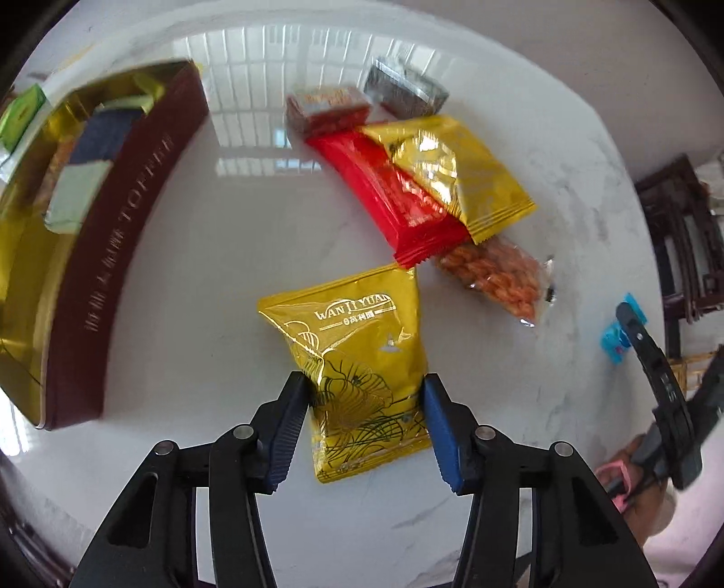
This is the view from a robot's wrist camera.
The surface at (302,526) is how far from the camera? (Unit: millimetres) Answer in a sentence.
The surface at (302,526) lies at roughly 126 millimetres from the camera.
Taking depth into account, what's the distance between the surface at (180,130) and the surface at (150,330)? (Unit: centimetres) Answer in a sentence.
From the surface at (180,130) to the surface at (150,330) it is 13.4 centimetres.
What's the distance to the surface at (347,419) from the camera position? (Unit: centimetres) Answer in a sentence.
In this image, the depth of the surface at (347,419) is roughly 10.3 centimetres.
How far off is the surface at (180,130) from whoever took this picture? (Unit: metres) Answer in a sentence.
The surface at (180,130) appears at a camera distance of 0.130 metres.
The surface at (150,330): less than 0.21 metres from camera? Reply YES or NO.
YES
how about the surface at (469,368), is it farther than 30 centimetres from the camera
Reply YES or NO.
NO
